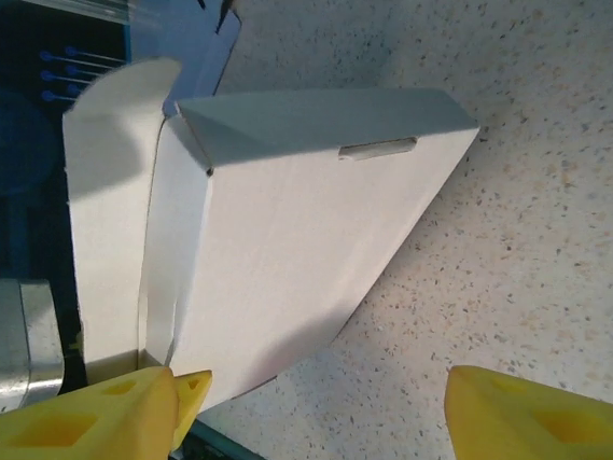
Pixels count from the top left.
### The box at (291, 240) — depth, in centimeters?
15.6

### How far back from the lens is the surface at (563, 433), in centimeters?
7.2

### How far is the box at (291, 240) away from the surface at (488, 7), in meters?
0.155

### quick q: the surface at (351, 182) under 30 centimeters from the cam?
Yes.

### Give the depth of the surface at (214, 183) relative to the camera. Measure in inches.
4.4

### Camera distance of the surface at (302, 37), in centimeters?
32.9

